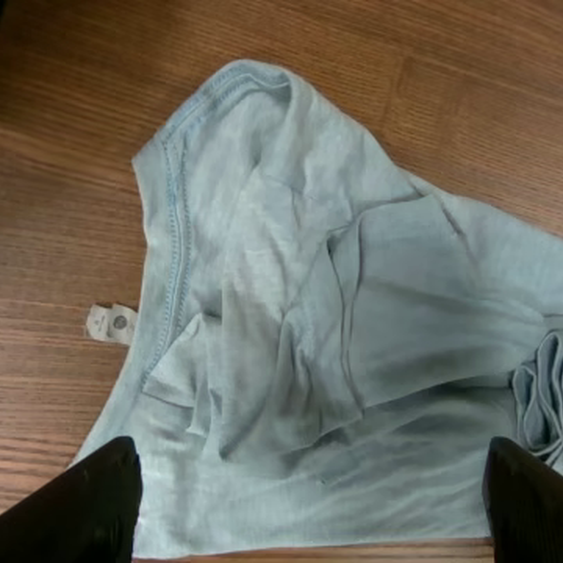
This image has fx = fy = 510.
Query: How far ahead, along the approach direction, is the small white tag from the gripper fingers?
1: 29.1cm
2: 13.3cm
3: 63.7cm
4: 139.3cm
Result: 2
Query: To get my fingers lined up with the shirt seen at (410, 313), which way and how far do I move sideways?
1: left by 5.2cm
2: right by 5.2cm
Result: 2
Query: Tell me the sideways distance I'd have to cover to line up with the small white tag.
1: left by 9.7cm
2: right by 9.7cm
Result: 1
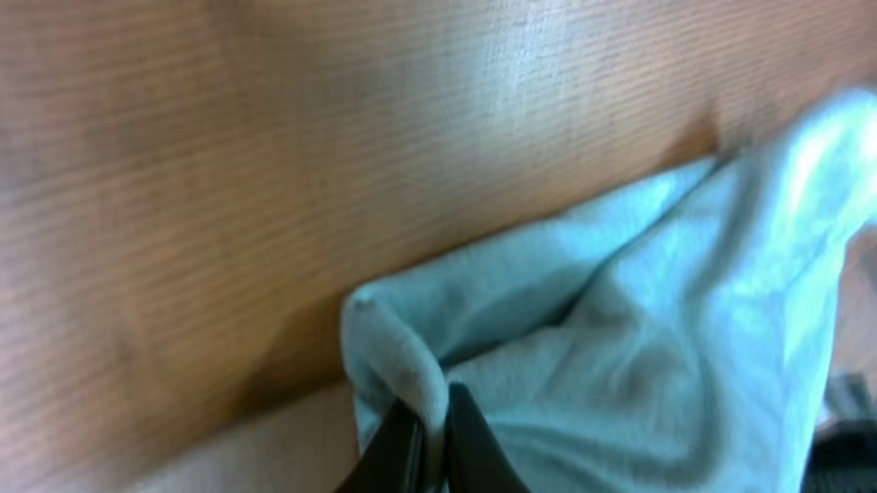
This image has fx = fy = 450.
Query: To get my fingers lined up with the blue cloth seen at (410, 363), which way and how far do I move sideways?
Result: left by 0.5cm
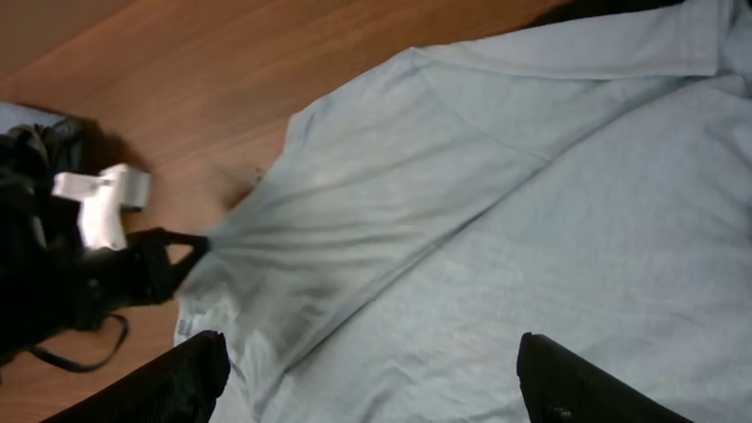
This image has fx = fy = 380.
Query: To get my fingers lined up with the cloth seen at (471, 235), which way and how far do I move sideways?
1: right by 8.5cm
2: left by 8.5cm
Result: 1
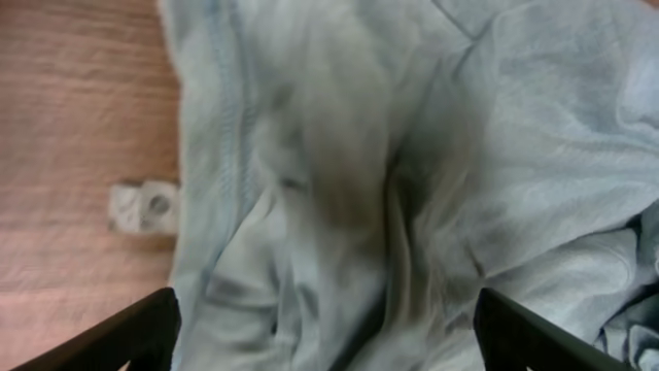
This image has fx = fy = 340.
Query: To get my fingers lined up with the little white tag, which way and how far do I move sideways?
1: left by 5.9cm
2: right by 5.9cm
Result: 1
